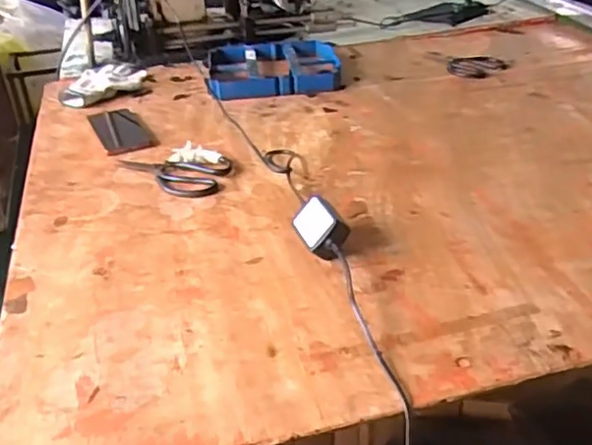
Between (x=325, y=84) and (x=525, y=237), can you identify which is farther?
(x=325, y=84)

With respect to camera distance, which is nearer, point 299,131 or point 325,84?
point 299,131

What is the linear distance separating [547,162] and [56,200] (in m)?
0.701

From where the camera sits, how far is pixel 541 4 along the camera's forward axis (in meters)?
1.623

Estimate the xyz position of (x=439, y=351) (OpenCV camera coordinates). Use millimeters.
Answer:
(135, 122, 576)

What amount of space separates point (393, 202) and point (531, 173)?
0.713 ft

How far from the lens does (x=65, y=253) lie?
740 millimetres

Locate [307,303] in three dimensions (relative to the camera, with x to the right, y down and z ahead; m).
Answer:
(0.012, 0.085, 0.639)

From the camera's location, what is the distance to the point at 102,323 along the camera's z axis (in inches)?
24.73

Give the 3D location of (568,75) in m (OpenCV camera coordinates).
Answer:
(0.528, -0.284, 1.184)

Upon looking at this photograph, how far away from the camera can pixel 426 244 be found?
2.363 feet

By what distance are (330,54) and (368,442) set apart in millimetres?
817

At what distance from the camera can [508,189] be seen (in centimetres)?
82.9

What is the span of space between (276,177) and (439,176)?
9.01 inches

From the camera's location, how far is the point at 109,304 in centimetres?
65.5

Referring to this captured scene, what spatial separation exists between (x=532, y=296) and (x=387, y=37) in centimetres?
98.7

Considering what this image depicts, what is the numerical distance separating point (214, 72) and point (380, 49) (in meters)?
0.386

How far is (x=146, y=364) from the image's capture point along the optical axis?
0.575 meters

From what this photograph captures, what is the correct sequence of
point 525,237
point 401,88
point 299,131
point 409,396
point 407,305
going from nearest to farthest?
point 409,396, point 407,305, point 525,237, point 299,131, point 401,88

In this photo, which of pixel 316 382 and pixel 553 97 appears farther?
pixel 553 97

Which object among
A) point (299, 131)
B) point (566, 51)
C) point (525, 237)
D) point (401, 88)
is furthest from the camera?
point (566, 51)

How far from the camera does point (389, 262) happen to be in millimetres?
697

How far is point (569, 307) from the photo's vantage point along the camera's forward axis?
2.028ft
